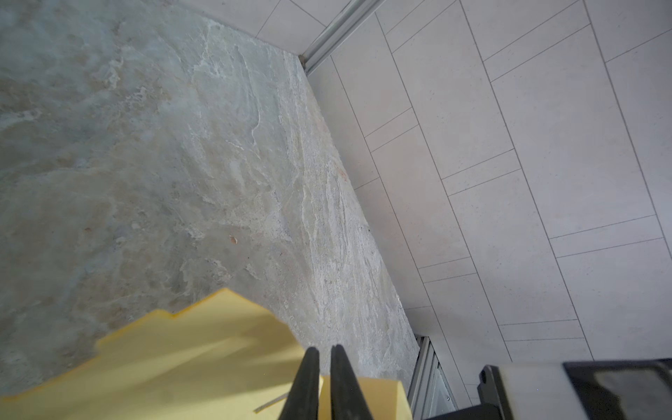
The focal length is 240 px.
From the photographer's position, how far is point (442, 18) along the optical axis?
17.59 inches

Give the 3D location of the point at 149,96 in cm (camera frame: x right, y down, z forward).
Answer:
(-18.9, -12.9, 25.4)

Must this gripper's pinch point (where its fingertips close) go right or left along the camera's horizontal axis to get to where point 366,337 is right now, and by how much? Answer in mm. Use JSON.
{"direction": "right", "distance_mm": 78}

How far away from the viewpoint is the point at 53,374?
0.500 ft

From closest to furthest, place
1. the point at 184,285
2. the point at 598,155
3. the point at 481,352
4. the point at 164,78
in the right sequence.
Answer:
the point at 184,285
the point at 164,78
the point at 598,155
the point at 481,352

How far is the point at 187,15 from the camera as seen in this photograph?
0.327m

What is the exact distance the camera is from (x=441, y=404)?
56.9 centimetres

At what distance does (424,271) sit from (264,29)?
1.997 feet

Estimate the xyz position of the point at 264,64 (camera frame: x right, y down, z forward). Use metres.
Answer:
(-0.110, -0.272, 0.430)

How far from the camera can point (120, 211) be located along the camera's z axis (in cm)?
20.6

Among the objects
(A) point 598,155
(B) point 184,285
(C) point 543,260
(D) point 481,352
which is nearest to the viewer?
(B) point 184,285

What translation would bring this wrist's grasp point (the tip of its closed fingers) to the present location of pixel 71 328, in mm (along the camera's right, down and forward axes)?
(-177, 18, 70)

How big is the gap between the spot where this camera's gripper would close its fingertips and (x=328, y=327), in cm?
28.2

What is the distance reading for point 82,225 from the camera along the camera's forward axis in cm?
18.4

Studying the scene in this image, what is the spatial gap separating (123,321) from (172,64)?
0.896ft

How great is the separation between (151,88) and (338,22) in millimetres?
437

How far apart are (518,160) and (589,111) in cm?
10.7

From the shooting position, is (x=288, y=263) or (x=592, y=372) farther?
(x=288, y=263)

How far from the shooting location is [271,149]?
14.79 inches

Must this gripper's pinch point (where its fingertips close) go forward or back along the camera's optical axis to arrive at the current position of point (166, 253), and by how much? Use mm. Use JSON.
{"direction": "forward", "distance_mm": 129}

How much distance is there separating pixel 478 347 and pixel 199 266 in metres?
0.652

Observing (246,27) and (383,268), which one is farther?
(383,268)

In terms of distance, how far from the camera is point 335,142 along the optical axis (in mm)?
621

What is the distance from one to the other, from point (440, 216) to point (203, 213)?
48.9cm

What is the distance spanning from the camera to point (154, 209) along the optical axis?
0.226 metres

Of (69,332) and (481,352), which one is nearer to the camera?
(69,332)

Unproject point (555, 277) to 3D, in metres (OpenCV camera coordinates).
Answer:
(0.456, 0.099, 0.461)
